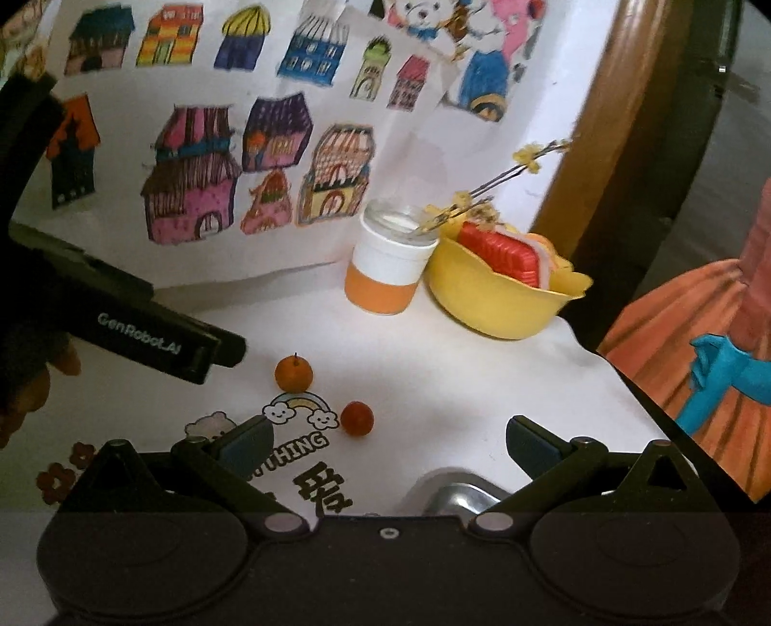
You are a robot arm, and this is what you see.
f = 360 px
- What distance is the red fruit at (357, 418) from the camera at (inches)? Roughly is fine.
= 10
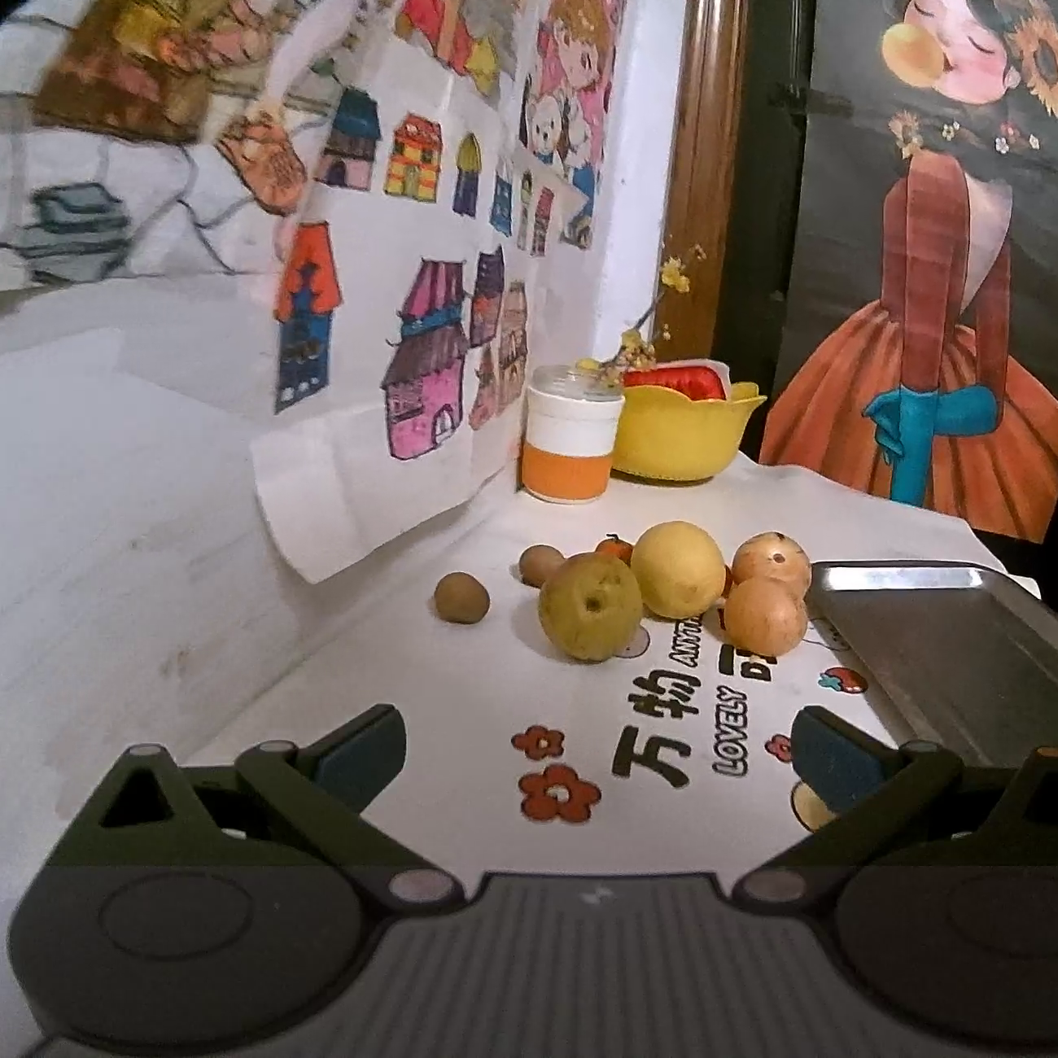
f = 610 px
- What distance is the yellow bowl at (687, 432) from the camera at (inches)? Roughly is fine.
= 22
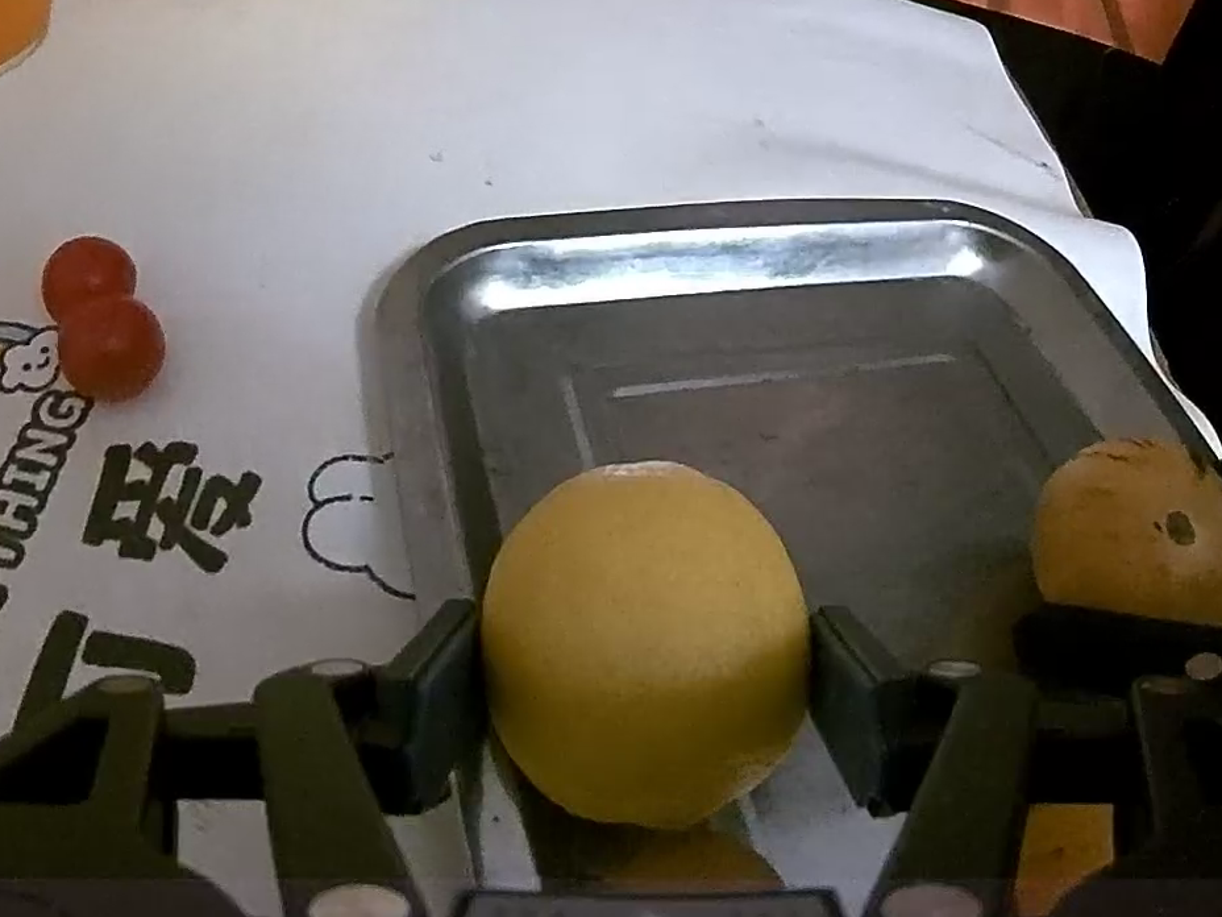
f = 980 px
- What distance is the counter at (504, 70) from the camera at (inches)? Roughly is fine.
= 14
